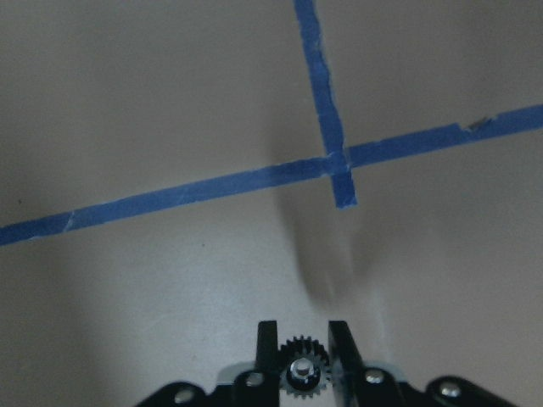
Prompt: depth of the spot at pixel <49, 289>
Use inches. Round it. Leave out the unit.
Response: 8

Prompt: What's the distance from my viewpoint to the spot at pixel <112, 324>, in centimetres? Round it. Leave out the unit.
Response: 21

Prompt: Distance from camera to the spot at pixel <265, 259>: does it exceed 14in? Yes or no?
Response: no

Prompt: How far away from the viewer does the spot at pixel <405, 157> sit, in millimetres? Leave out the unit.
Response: 179

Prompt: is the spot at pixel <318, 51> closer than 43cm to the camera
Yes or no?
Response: yes

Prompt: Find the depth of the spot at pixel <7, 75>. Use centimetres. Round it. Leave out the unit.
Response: 20

